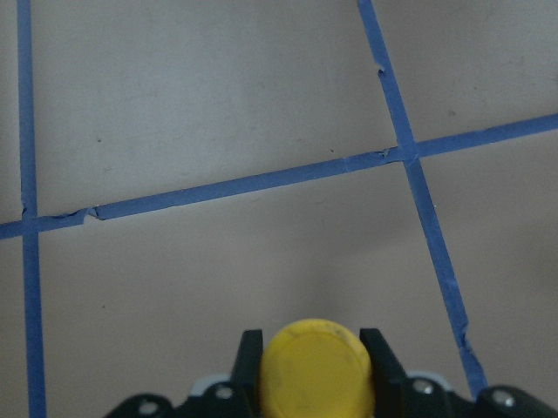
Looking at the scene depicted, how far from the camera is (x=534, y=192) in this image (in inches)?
9.42

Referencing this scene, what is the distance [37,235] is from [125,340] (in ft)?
0.29

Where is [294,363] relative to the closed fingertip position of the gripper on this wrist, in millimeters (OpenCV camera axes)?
(-7, -6, -26)

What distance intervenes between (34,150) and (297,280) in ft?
0.64

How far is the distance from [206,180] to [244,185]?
2.5 cm

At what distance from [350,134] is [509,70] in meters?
0.11

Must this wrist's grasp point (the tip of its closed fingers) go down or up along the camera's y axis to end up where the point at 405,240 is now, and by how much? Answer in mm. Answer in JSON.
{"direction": "up", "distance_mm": 39}

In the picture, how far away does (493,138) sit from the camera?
0.25 meters

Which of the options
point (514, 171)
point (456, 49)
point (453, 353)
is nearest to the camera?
point (453, 353)

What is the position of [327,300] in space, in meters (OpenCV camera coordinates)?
(0.027, 0.052, 0.232)

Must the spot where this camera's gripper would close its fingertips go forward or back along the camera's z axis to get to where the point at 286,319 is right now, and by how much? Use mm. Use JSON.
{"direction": "forward", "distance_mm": 70}

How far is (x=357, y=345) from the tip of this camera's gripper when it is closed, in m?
0.03

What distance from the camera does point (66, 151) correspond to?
0.874 ft

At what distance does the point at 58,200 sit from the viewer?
0.26m

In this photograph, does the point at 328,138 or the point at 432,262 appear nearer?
the point at 432,262

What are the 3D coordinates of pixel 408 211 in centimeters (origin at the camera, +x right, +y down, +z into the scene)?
(7.6, 0.1, 24.1)

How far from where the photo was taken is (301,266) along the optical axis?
0.779ft

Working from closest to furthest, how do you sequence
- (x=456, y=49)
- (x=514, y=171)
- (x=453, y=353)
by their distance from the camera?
(x=453, y=353), (x=514, y=171), (x=456, y=49)

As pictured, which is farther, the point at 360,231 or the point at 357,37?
the point at 357,37

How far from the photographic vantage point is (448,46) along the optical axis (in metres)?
0.27

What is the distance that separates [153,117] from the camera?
0.881 feet

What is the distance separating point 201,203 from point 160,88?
87mm

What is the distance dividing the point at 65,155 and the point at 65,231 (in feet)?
0.17

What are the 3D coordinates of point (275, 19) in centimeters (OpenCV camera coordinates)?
(-0.3, -13.2, 28.1)

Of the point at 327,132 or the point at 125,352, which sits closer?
the point at 125,352

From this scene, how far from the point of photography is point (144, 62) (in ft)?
0.92

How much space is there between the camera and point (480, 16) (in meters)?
0.27
